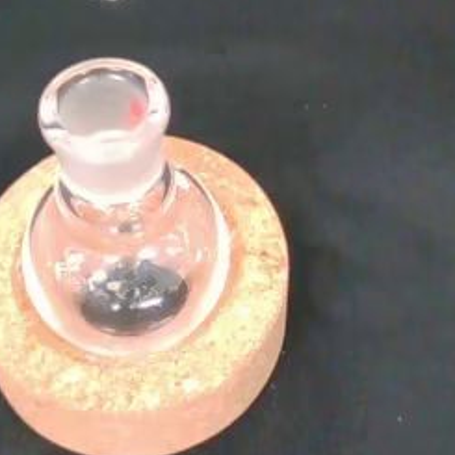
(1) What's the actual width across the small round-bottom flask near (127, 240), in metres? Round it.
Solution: 0.04 metres
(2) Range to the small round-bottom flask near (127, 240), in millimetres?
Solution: 253 millimetres
